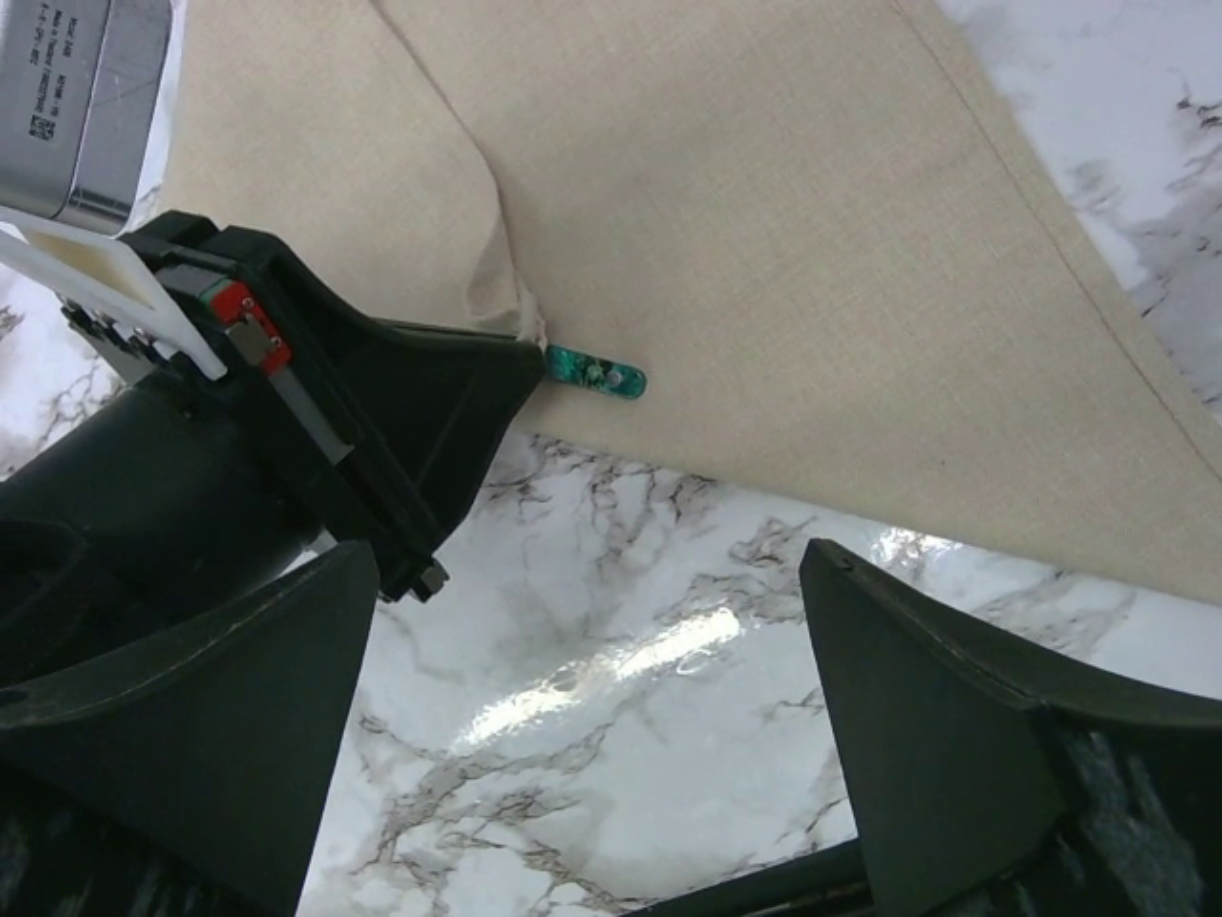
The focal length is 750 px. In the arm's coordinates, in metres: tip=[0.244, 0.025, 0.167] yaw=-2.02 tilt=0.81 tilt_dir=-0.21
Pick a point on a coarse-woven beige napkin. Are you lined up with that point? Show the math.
Coarse-woven beige napkin: pixel (783, 205)
Going straight down, the gripper lands at: (696, 478)
Gap right in the image ≈ 0.034 m
Gap up in the image ≈ 0.102 m
Image right, in the arm's axes = (cos(yaw), sin(yaw)) = (cos(-2.02), sin(-2.02)) = (-0.434, -0.901)
Image up, in the arm's axes = (-sin(yaw), cos(yaw)) = (0.901, -0.434)
Move = gap right × image right + gap up × image up = 0.034 × (-0.434, -0.901) + 0.102 × (0.901, -0.434) = (0.077, -0.075) m
Target = tip + move = (0.244, 0.025) + (0.077, -0.075) = (0.321, -0.050) m
Distance to move = √(0.077² + (-0.075)²) = 0.107 m
Lined up (within 0.02 m)? 0.107 ≥ 0.02, so no
